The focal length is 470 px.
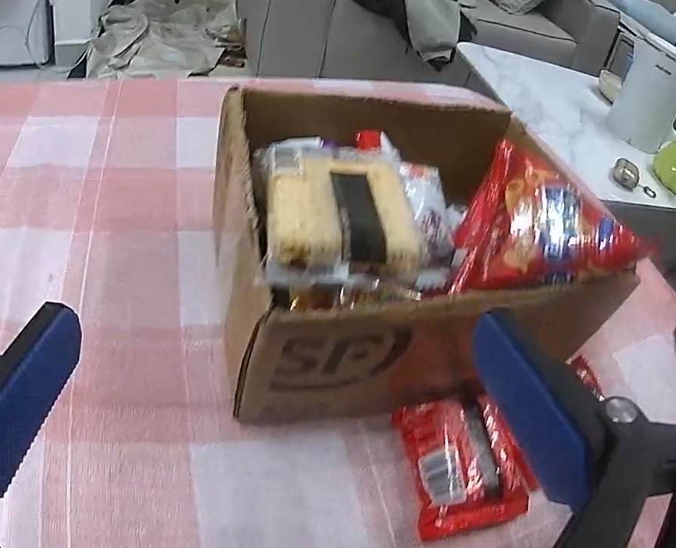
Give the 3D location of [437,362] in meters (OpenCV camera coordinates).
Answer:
(0.057, 0.052, 0.265)

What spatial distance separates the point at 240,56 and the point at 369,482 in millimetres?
2017

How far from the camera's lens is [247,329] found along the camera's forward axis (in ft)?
0.742

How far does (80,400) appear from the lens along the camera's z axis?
10.51 inches

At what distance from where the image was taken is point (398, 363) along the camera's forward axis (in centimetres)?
25.5

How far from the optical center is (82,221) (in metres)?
0.368

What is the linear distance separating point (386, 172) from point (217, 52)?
77.12 inches

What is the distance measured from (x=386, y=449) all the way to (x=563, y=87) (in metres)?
1.353

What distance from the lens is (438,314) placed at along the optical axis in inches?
8.75

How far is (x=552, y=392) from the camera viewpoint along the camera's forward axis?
0.283 feet

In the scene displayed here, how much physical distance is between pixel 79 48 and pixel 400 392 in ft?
6.472

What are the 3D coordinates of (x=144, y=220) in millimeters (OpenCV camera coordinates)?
(-169, -43, 388)

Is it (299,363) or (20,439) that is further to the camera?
(299,363)

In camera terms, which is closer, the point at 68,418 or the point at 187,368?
the point at 68,418

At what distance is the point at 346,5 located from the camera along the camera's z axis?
1.365m

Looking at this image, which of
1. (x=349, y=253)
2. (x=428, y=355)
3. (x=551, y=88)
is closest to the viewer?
(x=349, y=253)

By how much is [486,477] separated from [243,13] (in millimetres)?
2149

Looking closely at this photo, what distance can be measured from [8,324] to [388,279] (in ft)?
0.885

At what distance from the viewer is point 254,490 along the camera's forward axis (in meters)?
0.264

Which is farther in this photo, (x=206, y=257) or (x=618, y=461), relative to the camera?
(x=206, y=257)

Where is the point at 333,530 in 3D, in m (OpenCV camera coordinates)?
(0.002, 0.159, 0.257)

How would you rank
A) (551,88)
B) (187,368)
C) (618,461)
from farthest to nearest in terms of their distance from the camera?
(551,88) > (187,368) > (618,461)

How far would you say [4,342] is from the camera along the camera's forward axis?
0.272m
